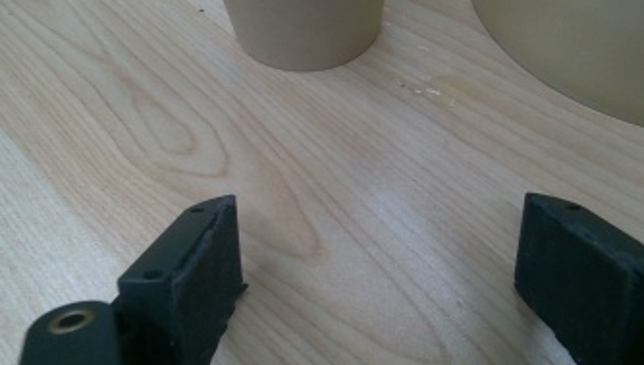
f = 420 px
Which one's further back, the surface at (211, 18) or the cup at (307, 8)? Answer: the surface at (211, 18)
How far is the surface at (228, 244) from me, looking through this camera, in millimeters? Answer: 81 mm
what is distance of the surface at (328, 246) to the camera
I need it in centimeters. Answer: 10.9 cm
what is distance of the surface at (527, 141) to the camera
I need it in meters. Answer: 0.124 m
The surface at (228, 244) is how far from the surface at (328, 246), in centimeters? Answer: 3.5 cm
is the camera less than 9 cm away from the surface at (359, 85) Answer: no
